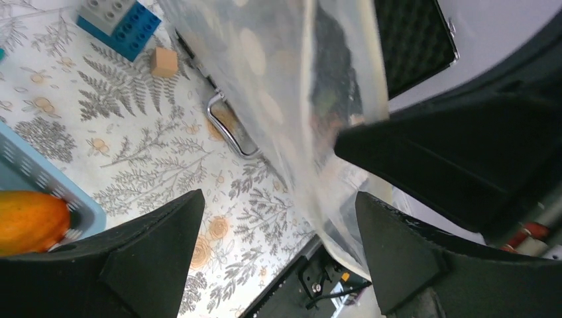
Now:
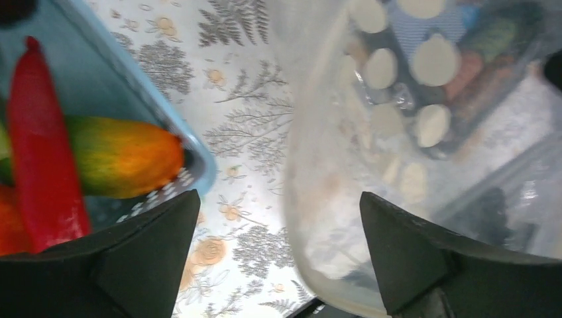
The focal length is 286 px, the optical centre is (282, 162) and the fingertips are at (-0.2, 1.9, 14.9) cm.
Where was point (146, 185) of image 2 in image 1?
[27, 249]
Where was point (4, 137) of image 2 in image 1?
out of view
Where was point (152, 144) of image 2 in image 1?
[36, 206]
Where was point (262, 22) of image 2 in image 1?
[139, 97]
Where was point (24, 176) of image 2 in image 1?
out of view
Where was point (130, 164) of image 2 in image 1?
[10, 229]
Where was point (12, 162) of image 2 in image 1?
out of view
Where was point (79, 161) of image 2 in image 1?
out of view
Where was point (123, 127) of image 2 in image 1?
[2, 196]
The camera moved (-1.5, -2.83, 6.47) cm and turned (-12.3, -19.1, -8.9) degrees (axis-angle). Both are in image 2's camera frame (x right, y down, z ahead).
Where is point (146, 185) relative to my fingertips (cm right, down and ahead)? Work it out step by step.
In image 1: (27, 249)
Lens distortion: small
Corrected for the turn = (27, 249) rotated by (12.3, 19.1, 8.9) degrees = (163, 150)
Shift in y = 150 − 185 = -35 px
Pixels from centre = 150 − 162 = -12 px
Depth = (focal length × move down − pixels from centre × move ahead) ÷ shift = (286 × (-2.83) − (-12) × 6.47) ÷ (-35) = (-809.38 − (-77.64)) ÷ (-35) = -731.74 ÷ (-35) = 20.9 cm
Right of the camera = (x − centre x) × depth ÷ focal length = (146 − 282) × 20.9 ÷ 286 = -9.9 cm
Down from the camera = (y − centre y) × depth ÷ focal length = (185 − 162) × 20.9 ÷ 286 = 1.7 cm
From the fingertips = (right, down, depth) − fingertips = (-9.9, 1.7, 20.9) − (-0.2, 1.9, 14.9) = (-9.7, -0.2, 6.0) cm
Between the fingers? no
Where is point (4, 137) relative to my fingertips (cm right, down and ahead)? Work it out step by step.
In image 1: out of view, so can't triangulate
Depth by eye ≈ 15.9 cm
Right of the camera = (x − centre x) × depth ÷ focal length = (4 − 282) × 15.9 ÷ 286 = -15.5 cm
Down from the camera = (y − centre y) × depth ÷ focal length = (137 − 162) × 15.9 ÷ 286 = -1.4 cm
From the fingertips = (right, down, depth) − fingertips = (-15.5, -1.4, 15.9) − (-0.2, 1.9, 14.9) = (-15.3, -3.3, 1.0) cm
Between the fingers? no
